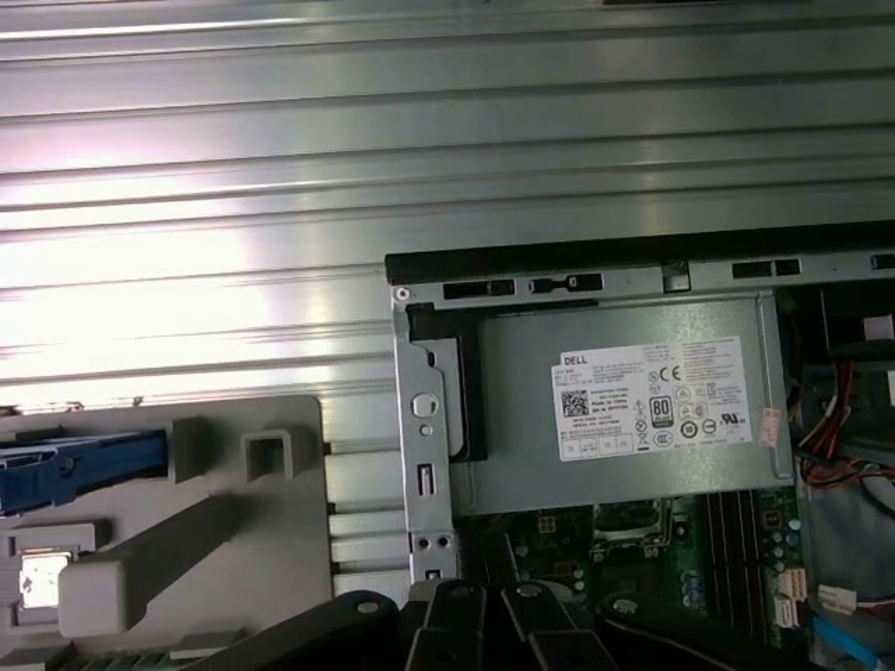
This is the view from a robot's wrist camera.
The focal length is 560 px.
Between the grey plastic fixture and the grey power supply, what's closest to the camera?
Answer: grey power supply
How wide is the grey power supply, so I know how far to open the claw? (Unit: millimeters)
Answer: 76
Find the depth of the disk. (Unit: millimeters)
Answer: 246
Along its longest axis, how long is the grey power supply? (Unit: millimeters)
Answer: 121
